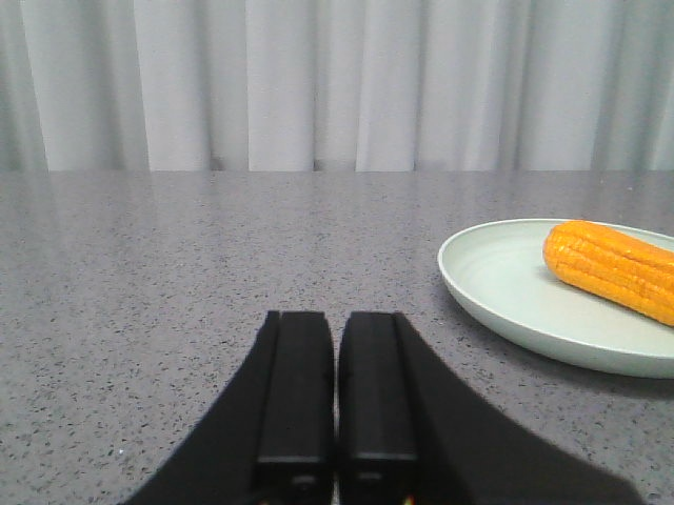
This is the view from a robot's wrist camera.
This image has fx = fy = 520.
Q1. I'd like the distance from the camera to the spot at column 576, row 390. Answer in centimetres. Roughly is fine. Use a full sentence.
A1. The estimated depth of the spot at column 576, row 390 from the camera is 25cm.

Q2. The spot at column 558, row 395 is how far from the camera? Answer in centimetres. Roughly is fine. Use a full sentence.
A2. In this image, the depth of the spot at column 558, row 395 is roughly 25cm.

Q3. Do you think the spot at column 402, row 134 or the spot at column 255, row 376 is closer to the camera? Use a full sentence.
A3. Of the spot at column 402, row 134 and the spot at column 255, row 376, nearest the camera position is the spot at column 255, row 376.

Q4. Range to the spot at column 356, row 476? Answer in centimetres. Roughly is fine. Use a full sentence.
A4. Relative to the camera, the spot at column 356, row 476 sits at a depth of 8cm.

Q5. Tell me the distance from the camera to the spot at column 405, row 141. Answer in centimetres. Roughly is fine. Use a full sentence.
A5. The photo places the spot at column 405, row 141 at a depth of 70cm.

